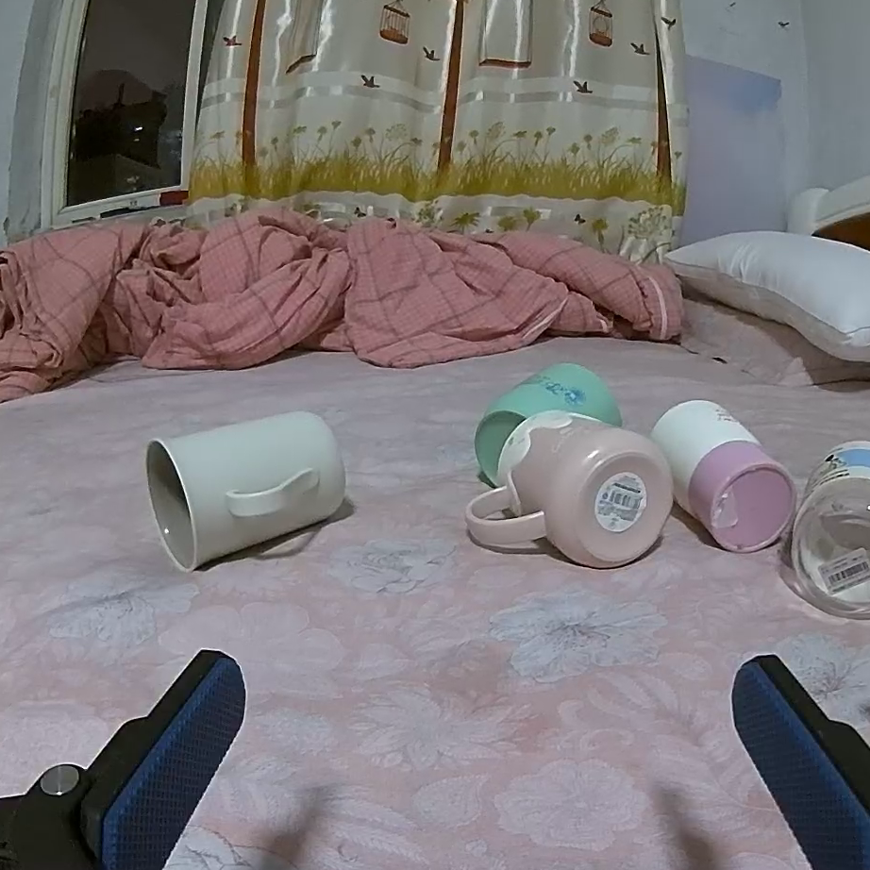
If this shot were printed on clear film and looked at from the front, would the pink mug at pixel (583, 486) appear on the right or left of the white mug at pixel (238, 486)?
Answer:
right
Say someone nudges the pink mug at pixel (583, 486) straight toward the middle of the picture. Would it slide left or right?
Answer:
left
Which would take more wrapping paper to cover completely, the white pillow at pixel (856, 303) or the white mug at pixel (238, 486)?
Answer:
the white pillow
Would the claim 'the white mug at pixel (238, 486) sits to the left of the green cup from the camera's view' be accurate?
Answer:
yes
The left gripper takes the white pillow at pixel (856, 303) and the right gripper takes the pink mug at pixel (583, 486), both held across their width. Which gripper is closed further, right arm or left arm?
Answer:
right arm
